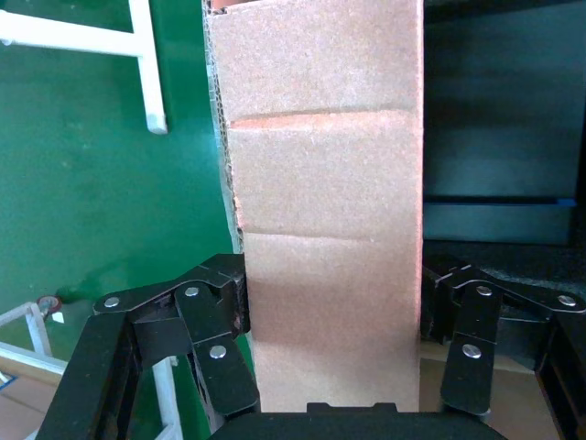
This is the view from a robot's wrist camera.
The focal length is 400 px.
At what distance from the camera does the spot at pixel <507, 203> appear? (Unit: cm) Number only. 41
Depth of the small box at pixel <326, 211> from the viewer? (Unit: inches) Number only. 5
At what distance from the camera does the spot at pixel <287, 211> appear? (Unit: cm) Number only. 12
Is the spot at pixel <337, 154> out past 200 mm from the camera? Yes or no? no
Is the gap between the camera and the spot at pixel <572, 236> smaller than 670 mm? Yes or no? yes
